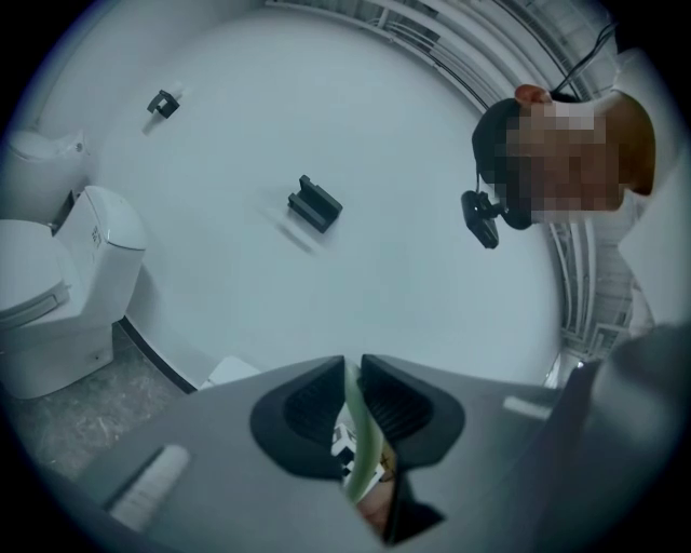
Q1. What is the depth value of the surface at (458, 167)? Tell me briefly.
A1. The surface at (458, 167) lies at roughly 666 mm from the camera.

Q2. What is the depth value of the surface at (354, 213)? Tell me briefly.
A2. The surface at (354, 213) lies at roughly 587 mm from the camera.

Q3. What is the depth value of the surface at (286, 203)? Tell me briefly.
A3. The surface at (286, 203) lies at roughly 539 mm from the camera.

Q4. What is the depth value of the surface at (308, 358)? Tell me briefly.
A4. The surface at (308, 358) lies at roughly 594 mm from the camera.

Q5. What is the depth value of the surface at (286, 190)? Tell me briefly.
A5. The surface at (286, 190) lies at roughly 534 mm from the camera.

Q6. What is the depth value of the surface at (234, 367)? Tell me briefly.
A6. The surface at (234, 367) lies at roughly 403 mm from the camera.

